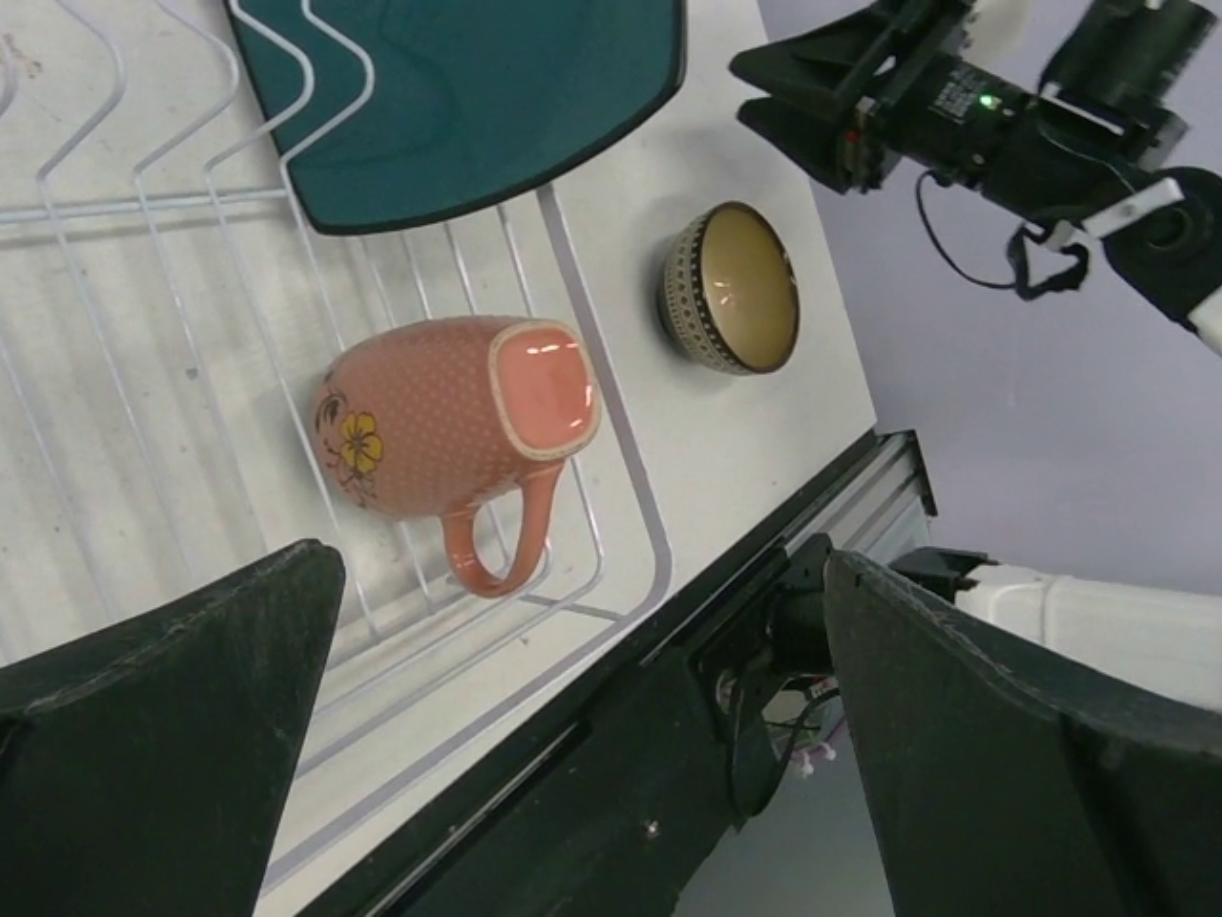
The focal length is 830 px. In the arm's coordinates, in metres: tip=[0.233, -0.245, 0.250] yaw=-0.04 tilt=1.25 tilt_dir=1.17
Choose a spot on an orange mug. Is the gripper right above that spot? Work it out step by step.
Orange mug: at (457, 405)
Spot straight below the gripper: (133, 600)
Offset right in the image ≈ 0.057 m
Offset up in the image ≈ 0.065 m
Image right, in the arm's axes = (cos(yaw), sin(yaw)) = (cos(-0.04), sin(-0.04)) = (0.999, -0.040)
Image up, in the arm's axes = (-sin(yaw), cos(yaw)) = (0.040, 0.999)
Move = offset right × image right + offset up × image up = 0.057 × (0.999, -0.040) + 0.065 × (0.040, 0.999) = (0.060, 0.063) m
New position = tip + move = (0.233, -0.245) + (0.060, 0.063) = (0.293, -0.182) m
Length of the move = √(0.060² + 0.063²) = 0.087 m
Lined up (within 0.02 m)? 0.087 ≥ 0.02, so no
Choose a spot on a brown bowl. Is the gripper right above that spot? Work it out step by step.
Brown bowl: at (726, 297)
Spot straight below the gripper: (133, 600)
Offset right in the image ≈ 0.316 m
Offset up in the image ≈ 0.211 m
Image right, in the arm's axes = (cos(yaw), sin(yaw)) = (cos(-0.04), sin(-0.04)) = (0.999, -0.040)
Image up, in the arm's axes = (-sin(yaw), cos(yaw)) = (0.040, 0.999)
Move = offset right × image right + offset up × image up = 0.316 × (0.999, -0.040) + 0.211 × (0.040, 0.999) = (0.324, 0.198) m
New position = tip + move = (0.233, -0.245) + (0.324, 0.198) = (0.557, -0.047) m
Length of the move = √(0.324² + 0.198²) = 0.380 m
Lined up (within 0.02 m)? 0.380 ≥ 0.02, so no
